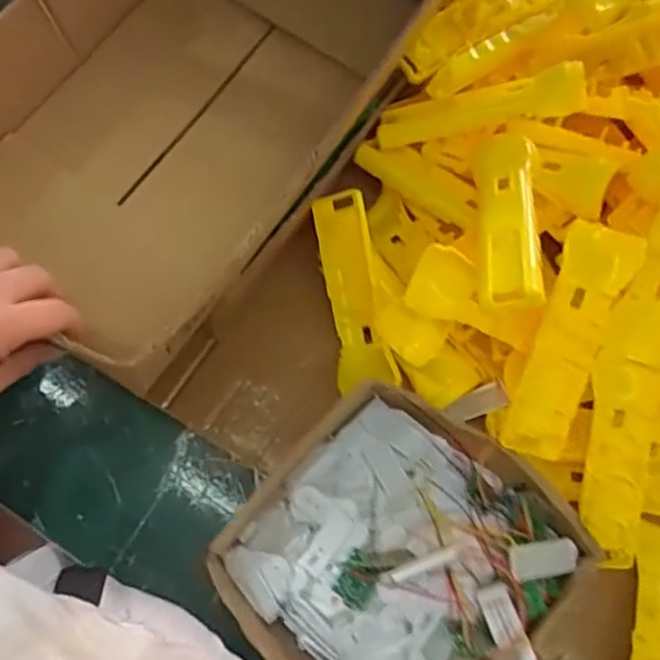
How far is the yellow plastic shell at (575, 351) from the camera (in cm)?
46.0
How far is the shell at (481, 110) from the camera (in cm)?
53.2
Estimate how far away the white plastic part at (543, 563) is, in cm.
44.8
